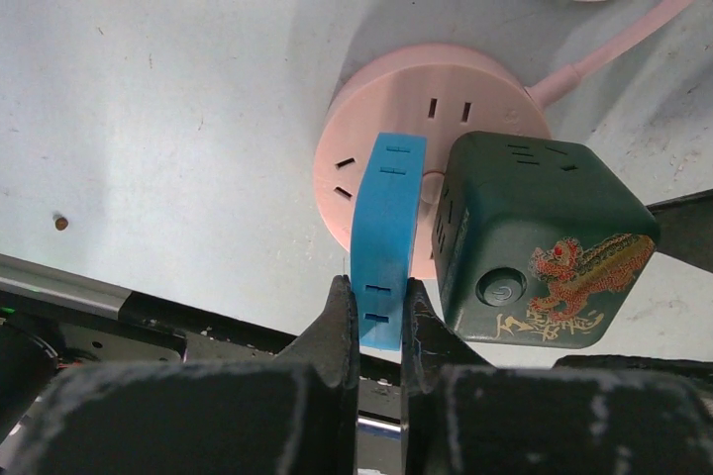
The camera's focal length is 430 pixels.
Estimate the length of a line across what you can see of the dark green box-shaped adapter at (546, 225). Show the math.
Actual size ≈ 7.3 cm
Edges: (532, 345), (556, 141)
Size in pixels = √((556 - 532)² + (345 - 141)²) = 205 px
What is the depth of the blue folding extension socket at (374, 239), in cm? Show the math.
Actual size ≈ 1.6 cm
Edges: (352, 236), (412, 244)
Size in pixels = √((412 - 352)² + (244 - 236)²) = 61 px
Distance from the camera = focal length × actual size / size in pixels = 430 × 1.6 / 61 = 11.3 cm
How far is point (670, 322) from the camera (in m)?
0.267
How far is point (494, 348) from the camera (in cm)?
28.3
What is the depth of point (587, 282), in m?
0.129
